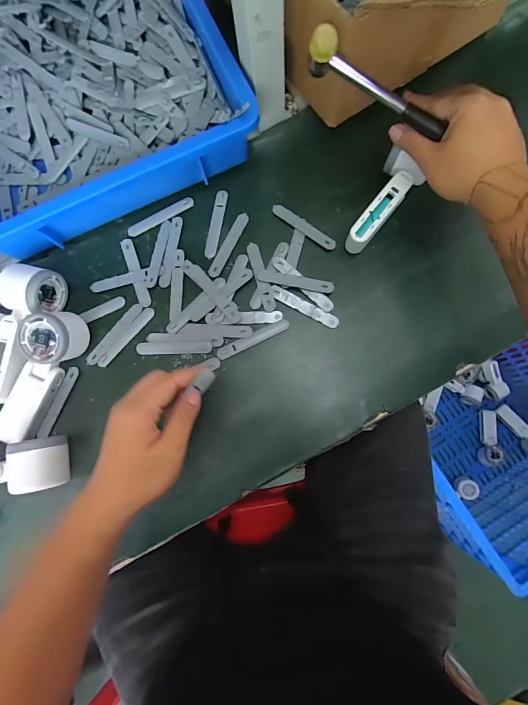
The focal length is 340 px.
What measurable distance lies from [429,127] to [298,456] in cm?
37.8

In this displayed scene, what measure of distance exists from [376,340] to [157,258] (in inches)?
11.73

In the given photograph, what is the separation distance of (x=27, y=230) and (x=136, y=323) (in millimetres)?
156

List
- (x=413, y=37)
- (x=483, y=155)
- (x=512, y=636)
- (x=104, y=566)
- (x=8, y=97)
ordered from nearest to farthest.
(x=104, y=566)
(x=483, y=155)
(x=413, y=37)
(x=8, y=97)
(x=512, y=636)

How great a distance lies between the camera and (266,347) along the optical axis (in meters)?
0.421

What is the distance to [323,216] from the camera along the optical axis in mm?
445

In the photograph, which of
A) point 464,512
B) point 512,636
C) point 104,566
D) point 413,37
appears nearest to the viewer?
point 104,566

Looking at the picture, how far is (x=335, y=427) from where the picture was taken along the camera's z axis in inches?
15.77

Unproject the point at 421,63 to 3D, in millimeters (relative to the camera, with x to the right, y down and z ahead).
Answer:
(199, -366, 433)

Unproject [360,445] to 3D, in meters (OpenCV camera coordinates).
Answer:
(0.144, 0.138, 0.510)

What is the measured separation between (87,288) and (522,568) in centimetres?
94.4

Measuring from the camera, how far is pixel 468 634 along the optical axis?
42.98 inches

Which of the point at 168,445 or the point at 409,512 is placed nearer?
the point at 168,445

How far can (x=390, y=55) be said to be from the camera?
420mm

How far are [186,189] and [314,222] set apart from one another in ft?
0.586

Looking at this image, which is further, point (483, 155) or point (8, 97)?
point (8, 97)

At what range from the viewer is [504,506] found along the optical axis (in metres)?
0.915

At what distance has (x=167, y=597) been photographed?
43.9cm

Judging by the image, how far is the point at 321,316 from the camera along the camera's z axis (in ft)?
1.393

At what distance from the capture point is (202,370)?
345mm

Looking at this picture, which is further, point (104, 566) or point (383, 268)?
point (383, 268)

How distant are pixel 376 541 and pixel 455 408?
2.588ft

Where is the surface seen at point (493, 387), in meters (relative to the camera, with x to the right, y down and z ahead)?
(0.704, 0.109, 1.048)
